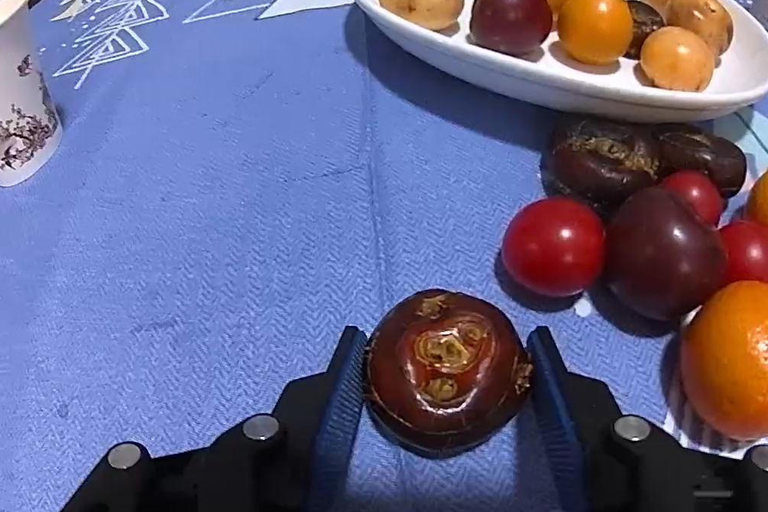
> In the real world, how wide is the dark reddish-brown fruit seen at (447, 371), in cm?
About 3.8cm, judging by the image.
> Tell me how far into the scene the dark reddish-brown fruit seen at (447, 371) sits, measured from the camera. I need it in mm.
It's about 101mm away.
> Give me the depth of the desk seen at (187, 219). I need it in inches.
The depth is 6.1in.
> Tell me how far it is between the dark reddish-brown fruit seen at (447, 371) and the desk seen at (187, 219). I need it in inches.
Close to 4.6in.
